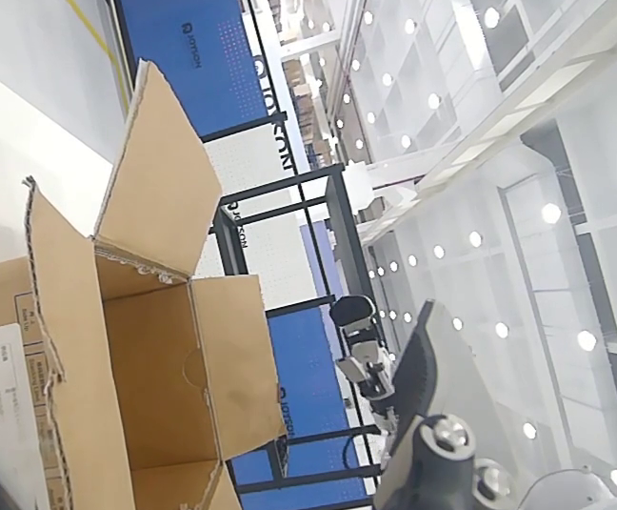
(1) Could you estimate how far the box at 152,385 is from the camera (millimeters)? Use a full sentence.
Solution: The box at 152,385 has a depth from the camera of 537 mm.
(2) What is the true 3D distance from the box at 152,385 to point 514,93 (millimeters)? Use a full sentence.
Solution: The estimated distance from point 514,93 to the box at 152,385 is 5028 mm.
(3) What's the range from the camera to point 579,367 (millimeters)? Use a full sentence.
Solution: The estimated depth of point 579,367 from the camera is 5279 mm.
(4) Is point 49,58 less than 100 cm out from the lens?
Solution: no
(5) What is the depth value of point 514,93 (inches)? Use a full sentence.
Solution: The depth of point 514,93 is 189.1 in.
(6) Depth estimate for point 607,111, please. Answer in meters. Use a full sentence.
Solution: In this image, the depth of point 607,111 is roughly 4.752 m.
